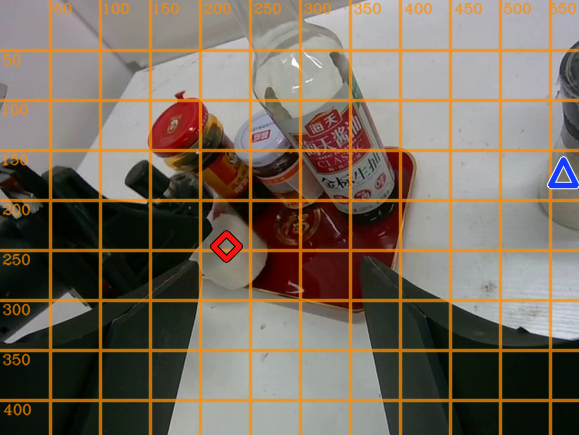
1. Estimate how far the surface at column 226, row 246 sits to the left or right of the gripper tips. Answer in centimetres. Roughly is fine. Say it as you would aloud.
five centimetres to the left
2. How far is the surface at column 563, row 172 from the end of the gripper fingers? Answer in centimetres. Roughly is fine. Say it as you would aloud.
twenty-one centimetres
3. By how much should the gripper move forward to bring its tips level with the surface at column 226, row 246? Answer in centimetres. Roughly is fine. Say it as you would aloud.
ten centimetres
